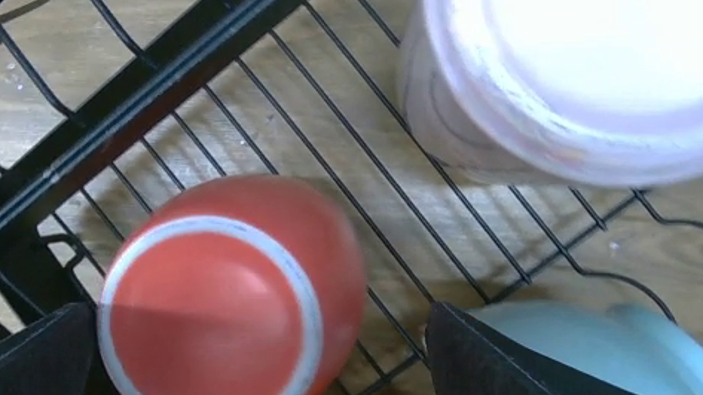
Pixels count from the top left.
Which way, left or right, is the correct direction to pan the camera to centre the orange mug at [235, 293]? Left
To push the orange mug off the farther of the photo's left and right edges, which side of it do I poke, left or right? Left
